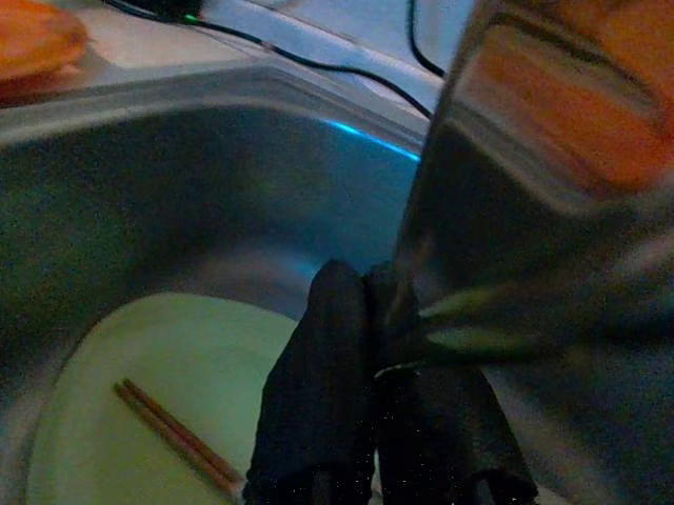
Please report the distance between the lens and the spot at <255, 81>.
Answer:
38.3 centimetres
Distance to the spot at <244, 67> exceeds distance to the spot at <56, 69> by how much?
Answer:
13.2 centimetres
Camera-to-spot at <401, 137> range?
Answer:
36.6 centimetres
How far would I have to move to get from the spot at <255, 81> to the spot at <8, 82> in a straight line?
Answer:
19.3 centimetres
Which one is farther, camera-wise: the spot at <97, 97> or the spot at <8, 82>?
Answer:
The spot at <97, 97>
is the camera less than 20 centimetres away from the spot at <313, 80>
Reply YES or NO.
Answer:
NO
